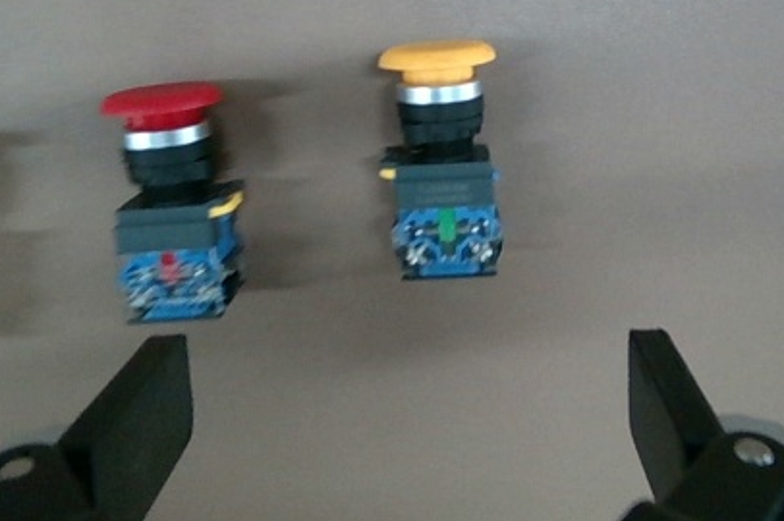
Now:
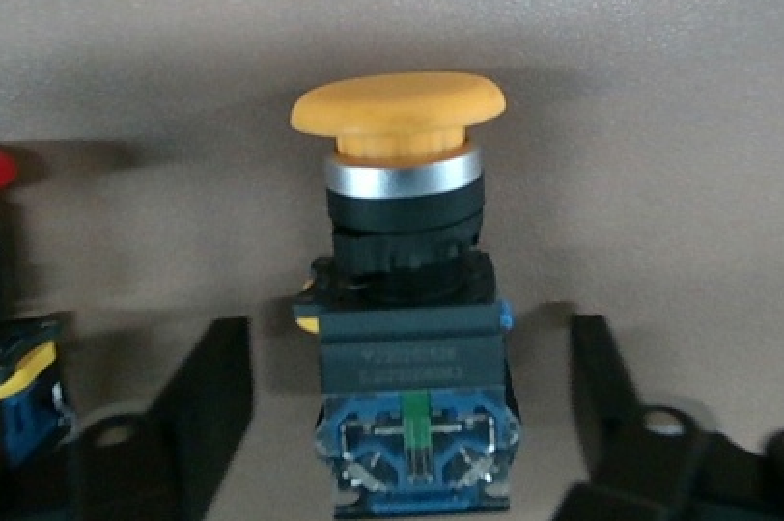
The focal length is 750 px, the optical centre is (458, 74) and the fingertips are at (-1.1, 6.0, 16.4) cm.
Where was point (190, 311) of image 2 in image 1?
[314, 178]
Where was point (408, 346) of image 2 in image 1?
[442, 183]
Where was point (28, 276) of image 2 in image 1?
[222, 158]
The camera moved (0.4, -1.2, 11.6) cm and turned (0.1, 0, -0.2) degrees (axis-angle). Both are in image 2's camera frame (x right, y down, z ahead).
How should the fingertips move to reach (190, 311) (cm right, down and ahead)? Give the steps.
Match in image 1: (314, 178)
Lens distortion: small
With the camera's turn undone = (314, 178) rotated by (-0.1, 0, 0.2) degrees = (314, 179)
Disparity in y = 179 - 311 = -132 px
Pixels from centre = 179 - 74 = 105 px
Depth = (focal length * move down - pixels from centre * move ahead) / disparity = (750 * (-1.2) - 105 * 11.6) / (-132) = (-900 - 1218) / (-132) = -2118 / (-132) = 16.0 cm
Right of the camera = (x - centre x) * depth / focal length = (190 - 458) * 16.0 / 750 = -5.7 cm
Down from the camera = (y - centre y) * depth / focal length = (311 - 74) * 16.0 / 750 = 5.1 cm
Offset = (right, down, depth) - fingertips = (-5.7, 5.1, 16.0) - (-1.1, 6.0, 16.4) = (-4.6, -0.9, -0.4) cm
Between the fingers? maybe
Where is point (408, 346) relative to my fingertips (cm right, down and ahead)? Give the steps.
Match in image 1: (442, 183)
Lens distortion: small
With the camera's turn undone = (442, 183) rotated by (-0.1, 0, 0.2) degrees = (442, 184)
Disparity in y = 184 - 346 = -162 px
Pixels from centre = 184 - 74 = 110 px
Depth = (focal length * move down - pixels from centre * move ahead) / disparity = (750 * (-1.2) - 110 * 11.6) / (-162) = (-900 - 1276) / (-162) = -2176 / (-162) = 13.4 cm
Right of the camera = (x - centre x) * depth / focal length = (408 - 458) * 13.4 / 750 = -0.9 cm
Down from the camera = (y - centre y) * depth / focal length = (346 - 74) * 13.4 / 750 = 4.9 cm
Offset = (right, down, depth) - fingertips = (-0.9, 4.9, 13.4) - (-1.1, 6.0, 16.4) = (0.2, -1.1, -3.0) cm
Between the fingers? maybe
